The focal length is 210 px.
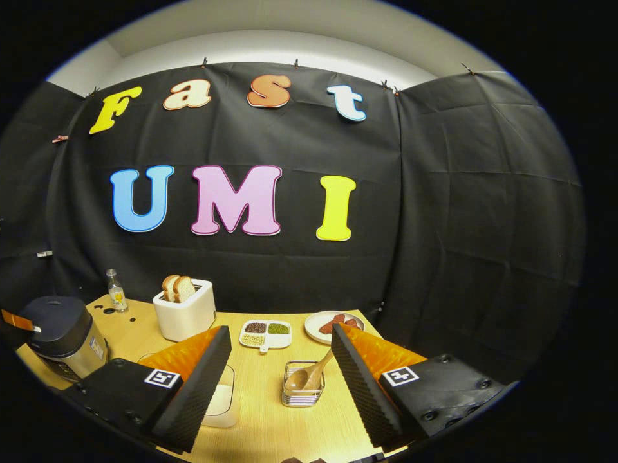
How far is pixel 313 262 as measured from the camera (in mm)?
882

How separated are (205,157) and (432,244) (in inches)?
43.13

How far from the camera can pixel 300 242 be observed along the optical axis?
2.817ft

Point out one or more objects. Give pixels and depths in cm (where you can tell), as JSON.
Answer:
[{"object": "wire chopstick holder", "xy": [303, 393]}, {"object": "wooden table", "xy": [266, 424]}, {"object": "rice cooker", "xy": [60, 332]}, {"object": "clear rice box", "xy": [218, 401]}, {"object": "plate", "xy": [315, 326], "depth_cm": 62.7}, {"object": "white toaster", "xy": [184, 314], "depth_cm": 43.0}]

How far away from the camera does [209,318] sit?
57.1cm

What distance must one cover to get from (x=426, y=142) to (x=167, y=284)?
132.9cm

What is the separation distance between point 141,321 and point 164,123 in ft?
3.064

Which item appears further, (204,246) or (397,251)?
(397,251)

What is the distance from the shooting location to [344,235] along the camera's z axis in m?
0.922

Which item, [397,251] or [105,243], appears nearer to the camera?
[105,243]

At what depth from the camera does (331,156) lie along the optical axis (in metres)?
0.885

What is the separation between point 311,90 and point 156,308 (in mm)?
1231

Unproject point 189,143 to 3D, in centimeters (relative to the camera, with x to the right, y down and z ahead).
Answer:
(-48.2, -42.9, 68.7)

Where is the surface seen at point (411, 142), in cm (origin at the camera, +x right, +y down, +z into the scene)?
(59.9, -56.5, 96.8)

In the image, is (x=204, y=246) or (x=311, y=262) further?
(x=311, y=262)

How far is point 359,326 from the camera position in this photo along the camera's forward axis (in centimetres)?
60.7

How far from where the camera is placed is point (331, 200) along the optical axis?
890mm

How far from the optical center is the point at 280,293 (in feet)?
2.781
